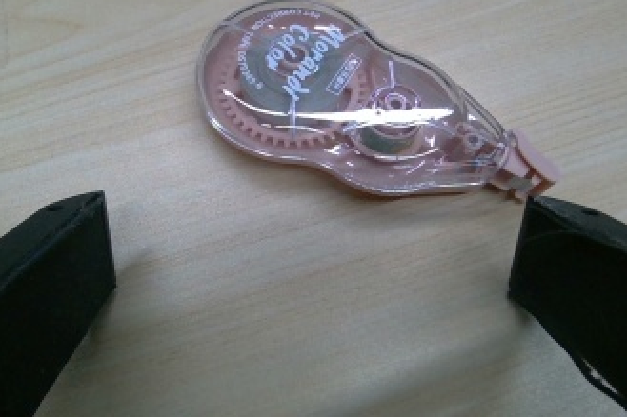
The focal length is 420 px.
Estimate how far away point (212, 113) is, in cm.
11.1
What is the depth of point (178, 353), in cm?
9.3
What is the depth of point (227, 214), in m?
0.108
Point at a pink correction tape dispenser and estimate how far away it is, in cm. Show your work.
Location: (338, 105)
Opposite edges: (202, 50), (554, 165)
Apparent span = sqrt((554 - 202)^2 + (165 - 50)^2) = 370 px
Actual span: about 9.4 cm
Distance = focal length * actual span / apparent span = 420 * 9.4 / 370 = 10.7 cm
